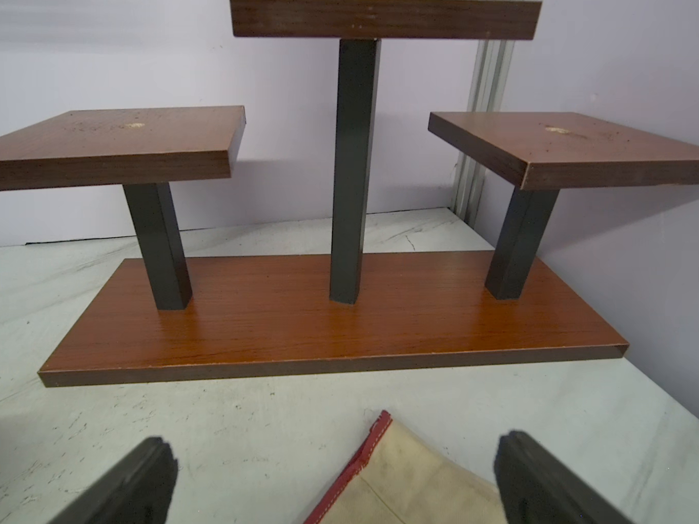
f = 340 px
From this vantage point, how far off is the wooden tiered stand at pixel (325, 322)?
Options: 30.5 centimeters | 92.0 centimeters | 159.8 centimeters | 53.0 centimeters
30.5 centimeters
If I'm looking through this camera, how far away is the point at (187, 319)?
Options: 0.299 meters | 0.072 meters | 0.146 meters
0.299 meters
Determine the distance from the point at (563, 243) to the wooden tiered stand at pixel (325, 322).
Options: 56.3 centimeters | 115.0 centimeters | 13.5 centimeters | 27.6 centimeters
27.6 centimeters
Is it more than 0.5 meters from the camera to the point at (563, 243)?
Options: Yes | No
No
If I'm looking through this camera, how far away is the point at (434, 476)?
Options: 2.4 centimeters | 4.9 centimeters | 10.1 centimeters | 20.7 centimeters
20.7 centimeters
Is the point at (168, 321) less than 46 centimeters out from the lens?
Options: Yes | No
Yes
